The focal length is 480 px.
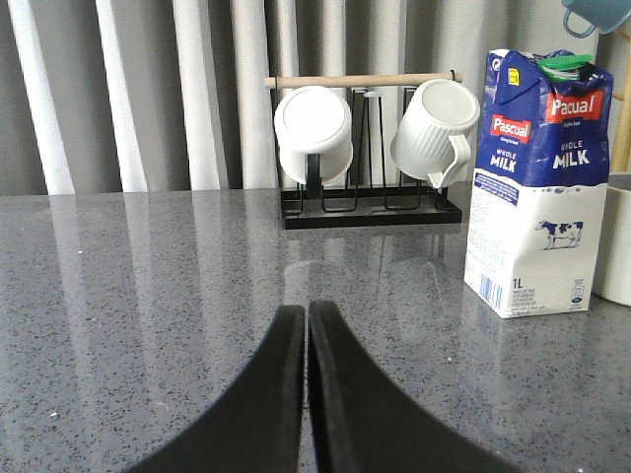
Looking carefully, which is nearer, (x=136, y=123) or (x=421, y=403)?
(x=421, y=403)

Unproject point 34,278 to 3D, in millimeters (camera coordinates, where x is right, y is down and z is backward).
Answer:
(-271, 61, -468)

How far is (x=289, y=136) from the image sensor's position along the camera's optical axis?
0.522m

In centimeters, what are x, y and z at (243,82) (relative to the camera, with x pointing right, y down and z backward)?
(-11.0, -20.0, -72.9)

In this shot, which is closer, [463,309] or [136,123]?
[463,309]

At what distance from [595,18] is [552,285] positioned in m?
0.417

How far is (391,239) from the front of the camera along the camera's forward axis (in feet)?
1.796

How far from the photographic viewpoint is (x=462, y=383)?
0.311 meters

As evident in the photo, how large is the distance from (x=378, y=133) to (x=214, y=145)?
0.250 metres

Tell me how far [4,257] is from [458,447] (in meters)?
0.577

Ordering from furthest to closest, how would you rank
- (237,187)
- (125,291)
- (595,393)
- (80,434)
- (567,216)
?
(237,187), (125,291), (567,216), (595,393), (80,434)

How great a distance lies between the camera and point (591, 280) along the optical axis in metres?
0.382

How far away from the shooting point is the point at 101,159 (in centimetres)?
76.8

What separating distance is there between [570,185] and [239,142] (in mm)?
540

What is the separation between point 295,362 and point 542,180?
1.001 ft

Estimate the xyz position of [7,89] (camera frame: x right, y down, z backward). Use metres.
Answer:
(-0.462, -0.188, -0.728)

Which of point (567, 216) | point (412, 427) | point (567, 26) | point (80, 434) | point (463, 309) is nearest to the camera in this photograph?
point (412, 427)

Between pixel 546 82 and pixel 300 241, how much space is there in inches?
11.92

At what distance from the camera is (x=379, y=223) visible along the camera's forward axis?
0.595 m

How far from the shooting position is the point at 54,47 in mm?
685

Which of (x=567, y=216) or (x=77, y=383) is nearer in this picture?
(x=77, y=383)

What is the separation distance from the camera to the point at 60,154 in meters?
0.727

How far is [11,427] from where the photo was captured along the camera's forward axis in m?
0.281
